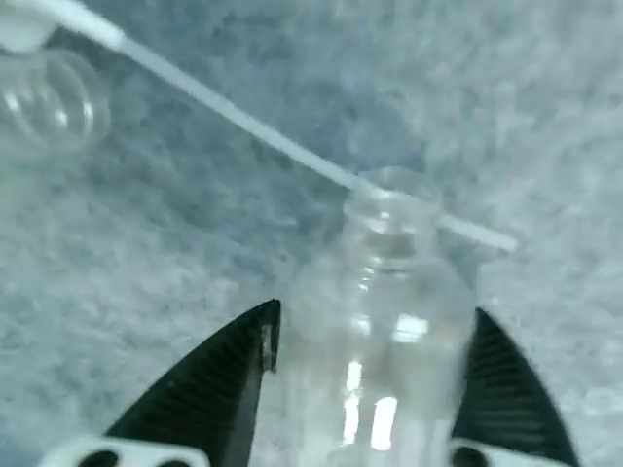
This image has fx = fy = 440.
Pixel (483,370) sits ninety-six millimetres from the camera.
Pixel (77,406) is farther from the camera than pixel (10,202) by forty-two millimetres.
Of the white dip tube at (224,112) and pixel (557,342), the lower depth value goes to the white dip tube at (224,112).
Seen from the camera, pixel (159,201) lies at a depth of one hundred fifteen millimetres.
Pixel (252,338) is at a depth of one hundred seven millimetres.
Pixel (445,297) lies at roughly one hundred thirteen millimetres from the camera.
